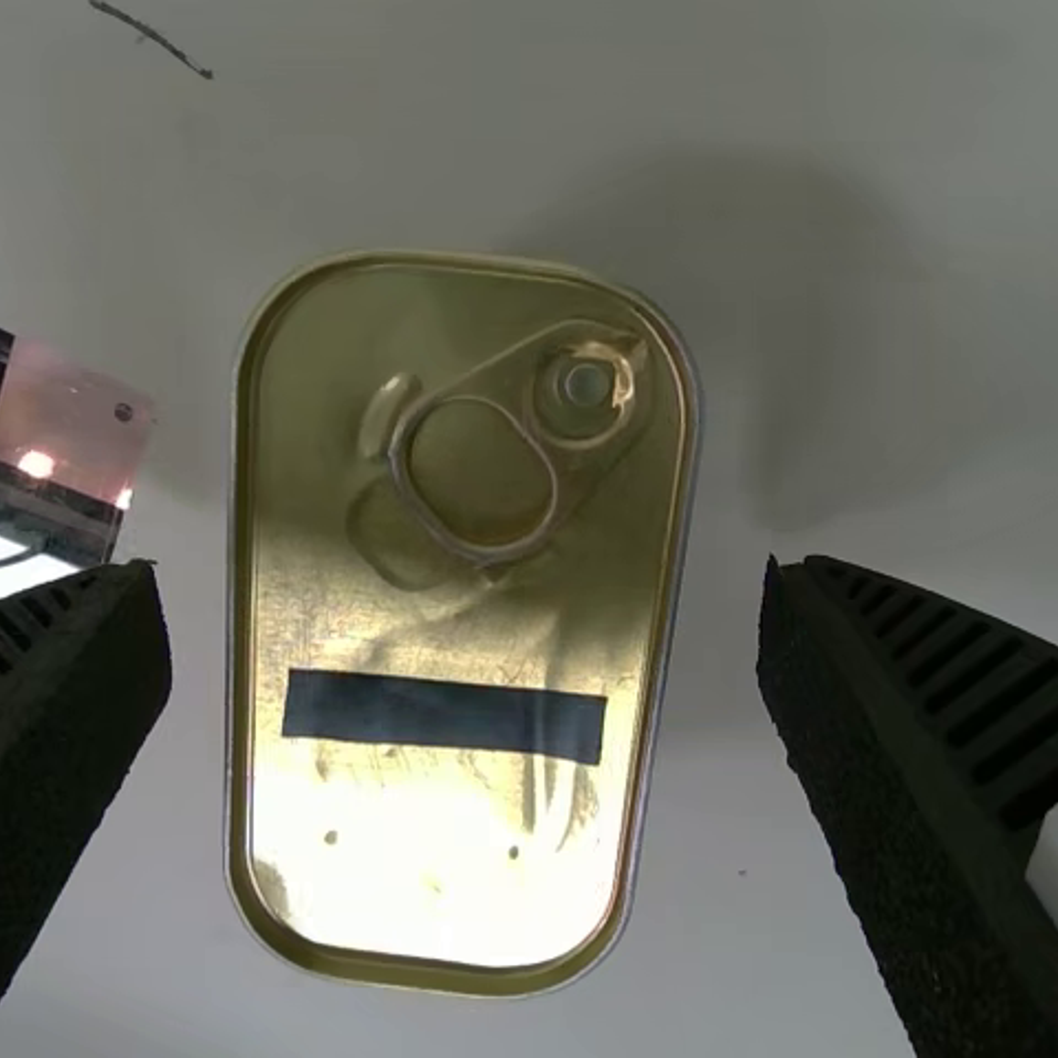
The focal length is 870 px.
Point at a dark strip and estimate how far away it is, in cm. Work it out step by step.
Pixel: (441, 715)
Endpoints: (285, 701), (601, 729)
Apparent size = √((601 − 285)² + (729 − 701)²) = 317 px
Real size ≈ 4.2 cm
Distance from the camera = focal length × real size ÷ apparent size = 870 × 4.2 ÷ 317 = 11.5 cm
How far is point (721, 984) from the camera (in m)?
0.181
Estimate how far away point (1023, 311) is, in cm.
14.6
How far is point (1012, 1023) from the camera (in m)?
0.058
